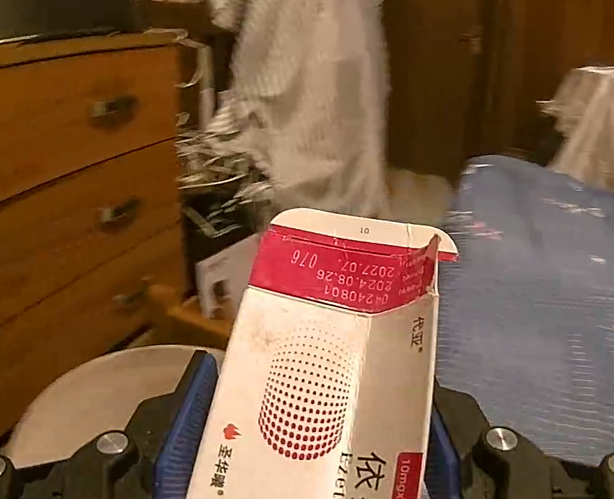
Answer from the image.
When you look at this photo, can you tell me which of the two, the spot at pixel (314, 118) or the spot at pixel (79, 167), is positioned farther away from the camera that took it? Answer: The spot at pixel (314, 118) sits farther back.
When you look at this photo, can you tell me which of the two, the spot at pixel (611, 21) or the spot at pixel (580, 248), is positioned farther away from the camera that took it? Answer: The spot at pixel (611, 21) sits farther back.
When you look at this photo, can you tell me which of the two, the spot at pixel (443, 24) or the spot at pixel (372, 386), is positioned farther away from the camera that took it? Answer: The spot at pixel (443, 24) sits farther back.
distance camera the spot at pixel (345, 269)
(Unit: centimeters) Answer: Somewhere near 11.9 cm.
Give an estimate of the distance between the spot at pixel (611, 21) and the spot at pixel (345, 269). (Unit: centimeters) Answer: Somewhere around 220.8 cm.
